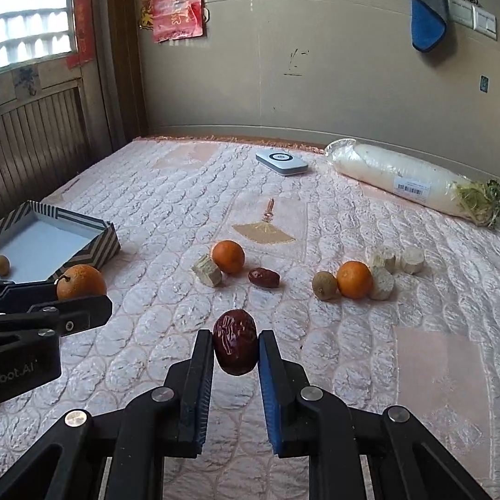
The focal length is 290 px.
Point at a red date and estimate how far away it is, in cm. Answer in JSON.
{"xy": [233, 334], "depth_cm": 11.5}
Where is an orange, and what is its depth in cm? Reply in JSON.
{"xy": [354, 275], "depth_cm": 23.6}
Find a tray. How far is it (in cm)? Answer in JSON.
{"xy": [40, 238], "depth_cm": 34.7}
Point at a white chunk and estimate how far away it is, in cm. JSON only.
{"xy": [383, 288], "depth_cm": 23.8}
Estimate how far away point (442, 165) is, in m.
0.626
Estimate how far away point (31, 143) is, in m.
0.495
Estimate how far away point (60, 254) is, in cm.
31.7
